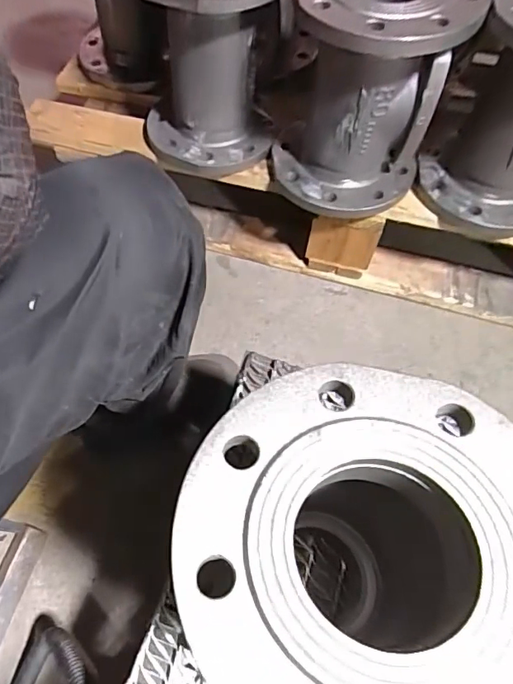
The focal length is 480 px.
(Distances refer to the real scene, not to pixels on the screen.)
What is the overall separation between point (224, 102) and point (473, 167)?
12.86 inches

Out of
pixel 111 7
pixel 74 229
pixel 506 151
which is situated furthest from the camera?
pixel 111 7

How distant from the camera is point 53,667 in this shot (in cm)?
51.8

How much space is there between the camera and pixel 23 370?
10.65 inches

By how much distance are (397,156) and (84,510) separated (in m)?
0.63

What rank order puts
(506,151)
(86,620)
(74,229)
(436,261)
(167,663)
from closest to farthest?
(74,229) < (167,663) < (86,620) < (506,151) < (436,261)

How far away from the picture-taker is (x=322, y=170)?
670 mm

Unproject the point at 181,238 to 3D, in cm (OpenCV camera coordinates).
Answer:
(-4.7, -6.1, 29.2)

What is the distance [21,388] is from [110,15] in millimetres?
689

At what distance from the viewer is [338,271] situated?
31.90 inches

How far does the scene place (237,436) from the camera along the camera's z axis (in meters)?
0.25

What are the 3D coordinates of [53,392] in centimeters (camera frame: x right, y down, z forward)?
(-13.7, 3.4, 30.5)

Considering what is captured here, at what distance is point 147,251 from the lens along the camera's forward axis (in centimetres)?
27.7

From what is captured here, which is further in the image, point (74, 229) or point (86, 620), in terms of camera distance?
point (86, 620)

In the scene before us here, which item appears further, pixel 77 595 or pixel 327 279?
pixel 327 279

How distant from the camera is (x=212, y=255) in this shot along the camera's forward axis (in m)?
0.84

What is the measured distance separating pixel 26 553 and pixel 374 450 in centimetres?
50.9

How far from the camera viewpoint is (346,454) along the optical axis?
25.0 cm

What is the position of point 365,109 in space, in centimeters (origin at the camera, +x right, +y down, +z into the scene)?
(11.7, -25.8, 58.6)

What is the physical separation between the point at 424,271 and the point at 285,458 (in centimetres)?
65.0

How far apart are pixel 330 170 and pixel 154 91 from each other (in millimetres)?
344

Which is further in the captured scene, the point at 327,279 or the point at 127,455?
the point at 327,279

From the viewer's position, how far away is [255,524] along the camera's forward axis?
224 mm
